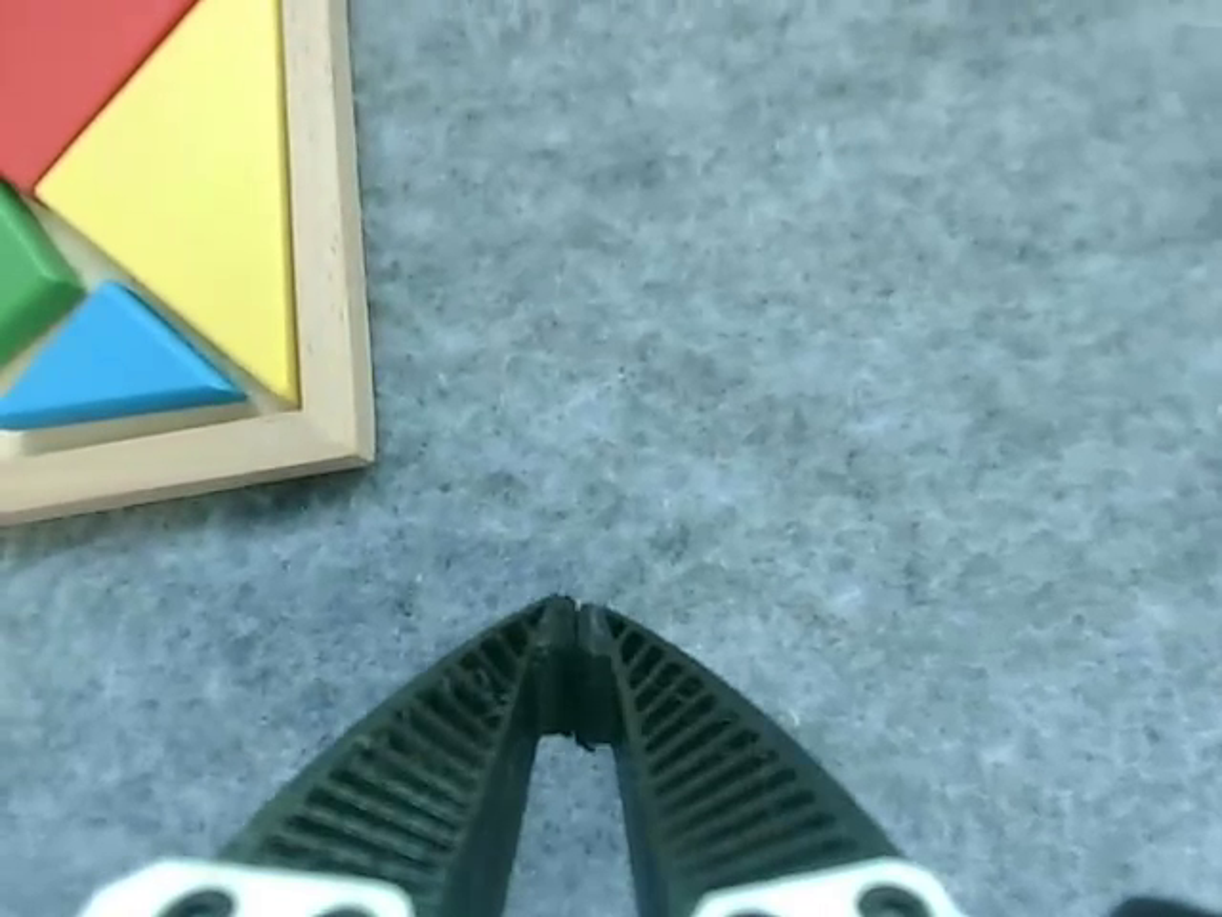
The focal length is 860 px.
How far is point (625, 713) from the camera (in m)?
0.102
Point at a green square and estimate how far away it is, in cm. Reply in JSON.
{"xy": [41, 285], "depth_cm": 15.5}
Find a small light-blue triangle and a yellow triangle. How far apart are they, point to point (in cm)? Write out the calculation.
Small light-blue triangle: pixel (117, 362), depth ≈ 15.1 cm
Yellow triangle: pixel (176, 176), depth ≈ 15.7 cm
Gap in the image plane ≈ 3.5 cm
Depth gap = 15.7 - 15.1 = 0.6 cm
Straight-line distance = √(gap in the image plane² + depth gap²) = √(3.5² + 0.6²) = 3.6 cm
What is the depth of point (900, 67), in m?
0.152
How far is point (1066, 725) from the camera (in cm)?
12.8
